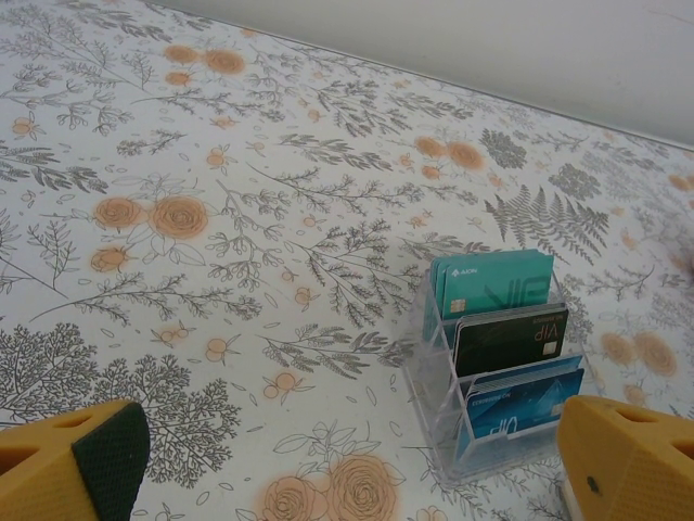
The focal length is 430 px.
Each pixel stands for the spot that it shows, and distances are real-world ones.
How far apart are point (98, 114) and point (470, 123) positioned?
1.226 feet

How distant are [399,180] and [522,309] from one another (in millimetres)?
177

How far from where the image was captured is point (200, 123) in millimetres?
369

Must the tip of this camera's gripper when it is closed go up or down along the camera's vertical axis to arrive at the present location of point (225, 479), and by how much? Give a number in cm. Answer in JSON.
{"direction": "down", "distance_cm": 8.2}

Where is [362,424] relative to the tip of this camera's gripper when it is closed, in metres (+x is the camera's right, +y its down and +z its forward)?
(0.011, 0.067, 0.171)

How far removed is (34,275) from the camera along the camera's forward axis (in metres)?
0.259

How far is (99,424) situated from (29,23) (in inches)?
17.87

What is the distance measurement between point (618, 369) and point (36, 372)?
409 millimetres

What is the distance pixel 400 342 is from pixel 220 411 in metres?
0.125

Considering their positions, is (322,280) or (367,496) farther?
(322,280)

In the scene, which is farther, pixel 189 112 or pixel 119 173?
pixel 189 112

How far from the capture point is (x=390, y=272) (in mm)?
336

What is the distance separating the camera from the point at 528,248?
39.6cm

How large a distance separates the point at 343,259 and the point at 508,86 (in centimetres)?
42.4

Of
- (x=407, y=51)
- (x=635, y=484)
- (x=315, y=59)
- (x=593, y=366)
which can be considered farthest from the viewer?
(x=407, y=51)

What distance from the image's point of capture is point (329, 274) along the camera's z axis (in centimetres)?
31.9

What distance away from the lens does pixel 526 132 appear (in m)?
0.508

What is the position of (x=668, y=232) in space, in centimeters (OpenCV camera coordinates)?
(36.6, -3.1, 47.4)

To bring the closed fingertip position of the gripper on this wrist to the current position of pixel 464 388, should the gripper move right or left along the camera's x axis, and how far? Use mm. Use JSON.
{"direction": "right", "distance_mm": 68}

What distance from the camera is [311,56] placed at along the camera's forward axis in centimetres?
47.3

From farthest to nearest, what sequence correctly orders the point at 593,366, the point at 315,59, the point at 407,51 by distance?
the point at 407,51 > the point at 315,59 > the point at 593,366

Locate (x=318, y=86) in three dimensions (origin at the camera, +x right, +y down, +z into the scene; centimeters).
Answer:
(-2.5, -18.2, 44.5)

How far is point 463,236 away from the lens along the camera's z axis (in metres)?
0.381

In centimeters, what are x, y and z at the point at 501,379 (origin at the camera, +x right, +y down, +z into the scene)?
(9.4, 7.0, 25.0)

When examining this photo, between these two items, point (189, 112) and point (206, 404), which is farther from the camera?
point (189, 112)

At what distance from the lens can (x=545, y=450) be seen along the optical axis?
0.941ft

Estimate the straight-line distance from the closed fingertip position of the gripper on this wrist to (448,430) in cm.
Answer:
17.6
